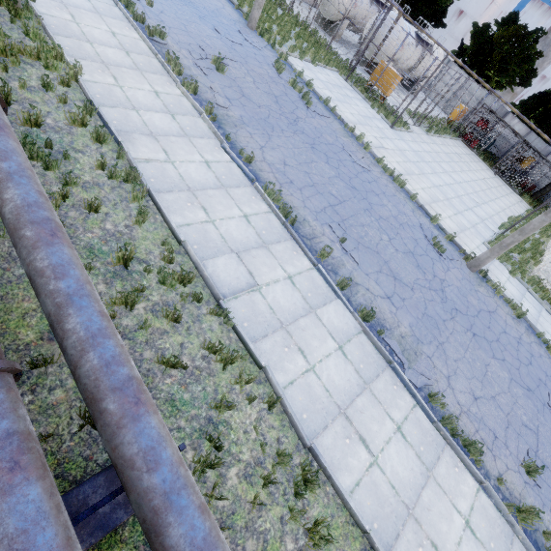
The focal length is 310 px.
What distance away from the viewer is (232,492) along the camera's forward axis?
14.0 feet

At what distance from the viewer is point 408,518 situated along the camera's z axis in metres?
5.20

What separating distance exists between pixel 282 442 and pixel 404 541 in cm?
263

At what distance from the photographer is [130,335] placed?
492 centimetres

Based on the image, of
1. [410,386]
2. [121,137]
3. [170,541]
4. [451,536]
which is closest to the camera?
[170,541]

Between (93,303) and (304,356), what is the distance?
398cm

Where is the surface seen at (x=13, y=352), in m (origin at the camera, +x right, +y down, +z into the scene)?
(-3.43, 1.02, 4.12)

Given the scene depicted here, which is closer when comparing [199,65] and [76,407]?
[76,407]

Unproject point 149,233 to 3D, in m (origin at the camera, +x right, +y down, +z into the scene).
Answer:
(-2.50, -0.83, 6.27)

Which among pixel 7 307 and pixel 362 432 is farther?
pixel 362 432

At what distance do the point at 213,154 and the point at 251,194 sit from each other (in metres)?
1.66

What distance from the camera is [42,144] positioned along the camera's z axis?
6354 mm

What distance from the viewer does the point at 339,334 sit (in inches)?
277

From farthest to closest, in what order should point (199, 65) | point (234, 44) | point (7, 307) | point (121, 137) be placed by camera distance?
point (234, 44) > point (199, 65) > point (121, 137) > point (7, 307)

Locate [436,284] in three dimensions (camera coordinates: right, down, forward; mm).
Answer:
(5653, 338, 10665)

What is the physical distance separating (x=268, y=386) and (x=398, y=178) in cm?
1251

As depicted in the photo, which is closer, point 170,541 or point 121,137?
point 170,541

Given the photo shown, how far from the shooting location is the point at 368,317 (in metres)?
7.53

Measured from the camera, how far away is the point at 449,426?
22.5 feet

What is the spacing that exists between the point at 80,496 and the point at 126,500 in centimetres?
45

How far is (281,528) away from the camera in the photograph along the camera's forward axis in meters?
4.28

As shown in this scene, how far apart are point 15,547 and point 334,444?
14.5ft

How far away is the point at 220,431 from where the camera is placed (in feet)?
15.3
